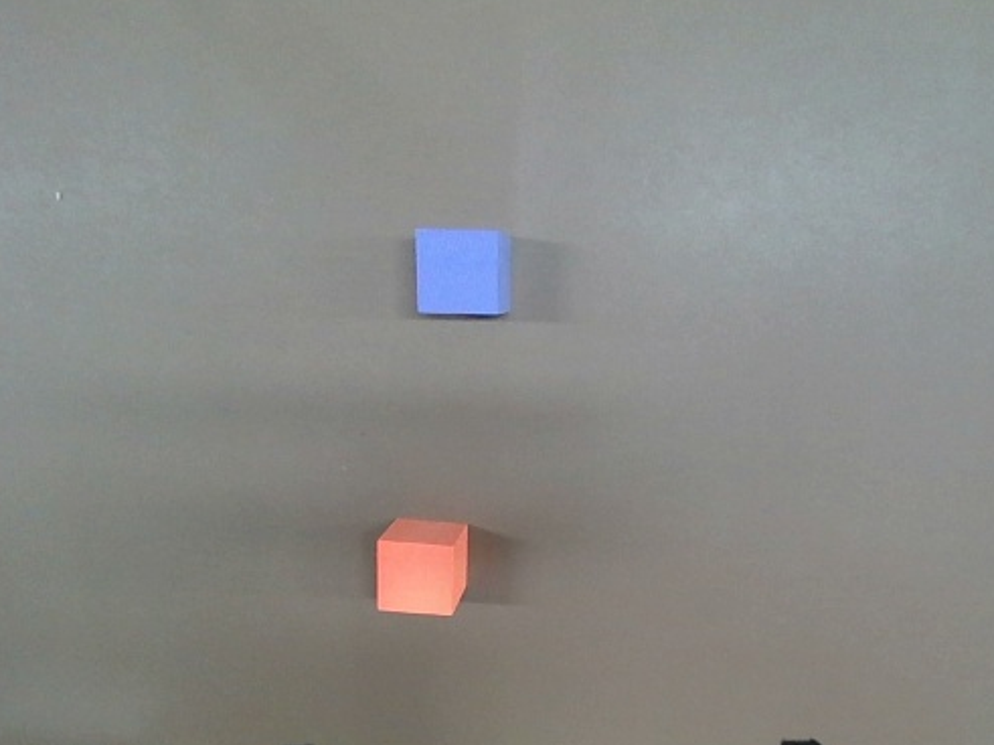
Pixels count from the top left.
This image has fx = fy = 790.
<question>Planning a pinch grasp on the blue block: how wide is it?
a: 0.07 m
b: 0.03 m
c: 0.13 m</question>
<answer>a</answer>
